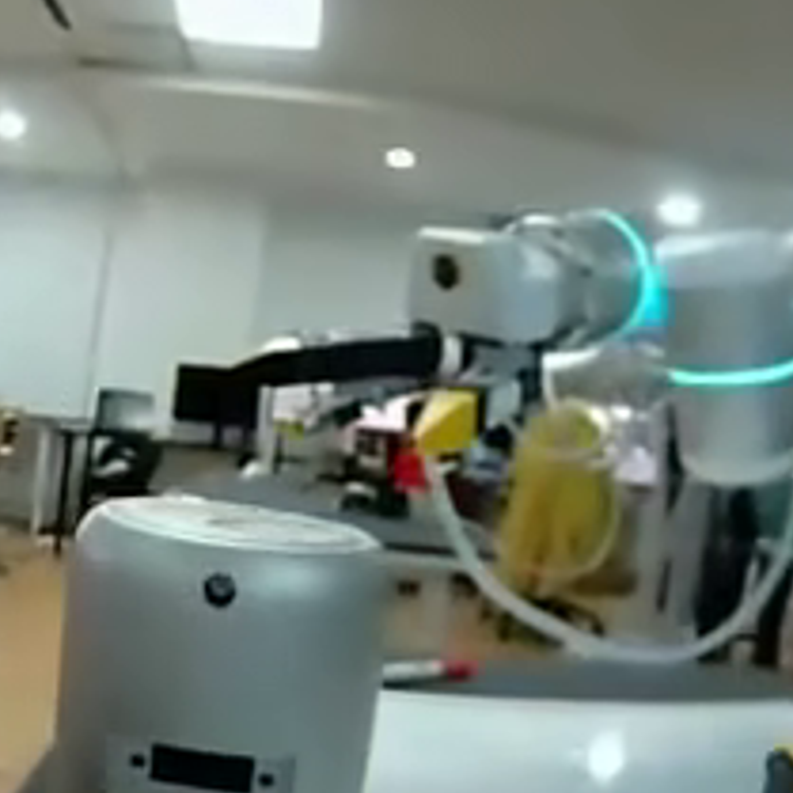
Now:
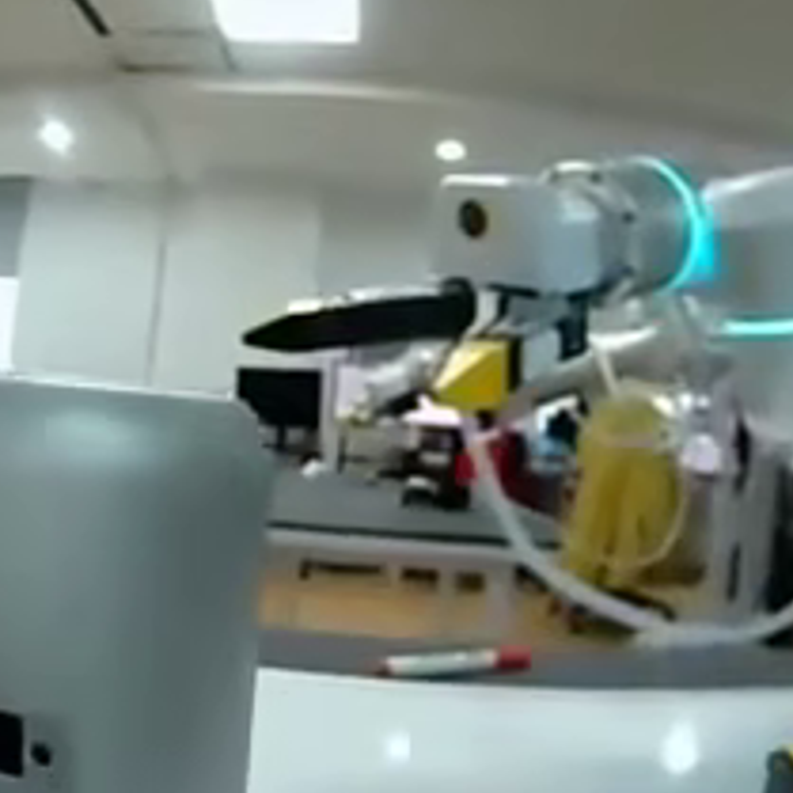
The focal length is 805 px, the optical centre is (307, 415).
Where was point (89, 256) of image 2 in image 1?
[35, 245]
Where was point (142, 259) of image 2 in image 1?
[88, 251]
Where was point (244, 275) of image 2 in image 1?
[189, 272]
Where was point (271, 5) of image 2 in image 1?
[233, 7]
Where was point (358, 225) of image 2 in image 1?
[304, 228]
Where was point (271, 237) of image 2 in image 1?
[217, 234]
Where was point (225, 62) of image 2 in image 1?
[184, 61]
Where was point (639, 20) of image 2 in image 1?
[597, 42]
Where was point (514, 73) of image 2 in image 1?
[468, 87]
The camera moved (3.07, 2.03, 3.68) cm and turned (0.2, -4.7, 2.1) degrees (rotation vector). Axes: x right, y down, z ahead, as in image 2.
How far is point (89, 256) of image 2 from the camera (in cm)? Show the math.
In image 1: (35, 245)
Lens distortion: too large to triangulate
Depth by eye ≈ 490.6 cm
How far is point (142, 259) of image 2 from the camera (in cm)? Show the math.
In image 1: (88, 251)
Lens distortion: too large to triangulate
Depth by eye ≈ 490.2 cm
